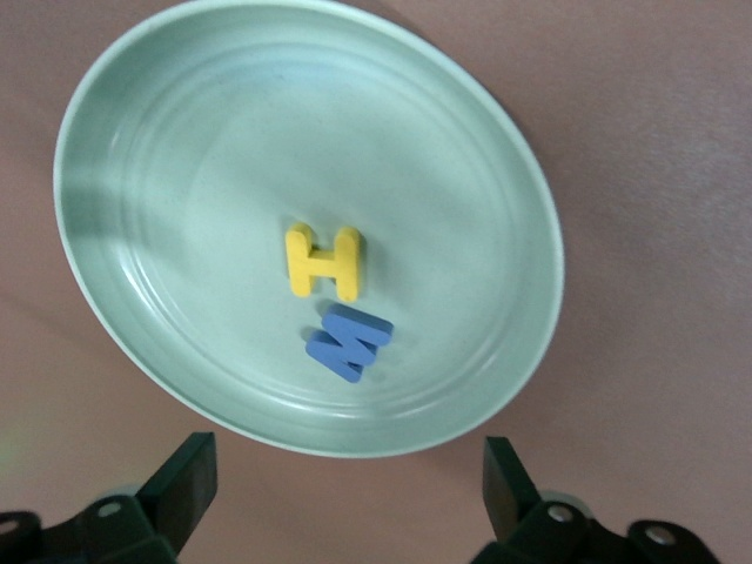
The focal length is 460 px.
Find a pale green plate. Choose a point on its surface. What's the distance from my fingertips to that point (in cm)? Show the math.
Where the fingertips would meet: at (351, 459), depth ≈ 16.4 cm
Pale green plate: at (153, 129), depth ≈ 17.2 cm
Forward = object depth - fingertip depth = 17.2 - 16.4 = 0.8 cm
Right of the fingertips ≈ -7.6 cm
Down from the fingertips ≈ -12.2 cm
Total distance = √(forward² + right² + down²) = √(0.8² + (-7.6)² + (-12.2)²) = 14.4 cm
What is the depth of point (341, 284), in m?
0.191
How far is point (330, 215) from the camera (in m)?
0.185
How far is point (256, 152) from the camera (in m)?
0.176
